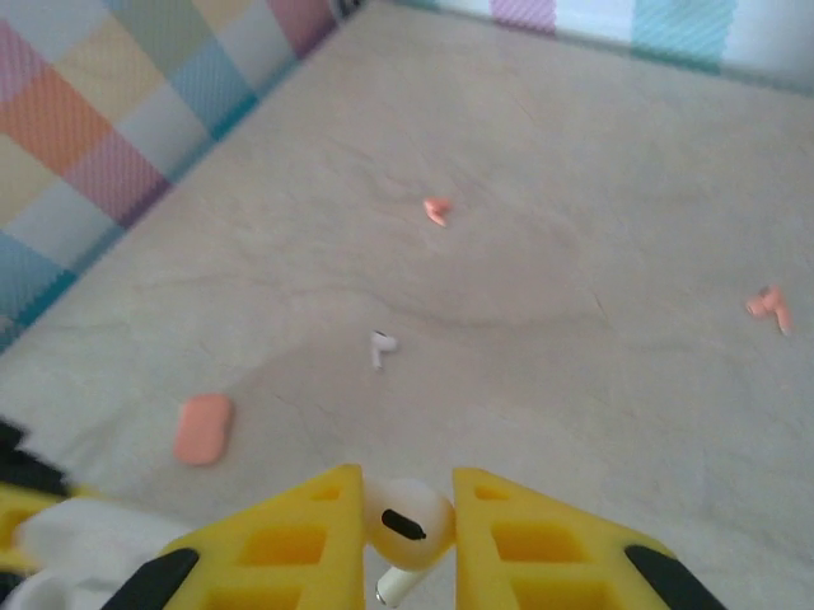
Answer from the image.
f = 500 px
Horizontal move in the image needed to bring the white earbud to the closed pink case at x=202, y=426: left.
toward the white earbud, the camera-relative depth direction for the closed pink case at x=202, y=426: closer
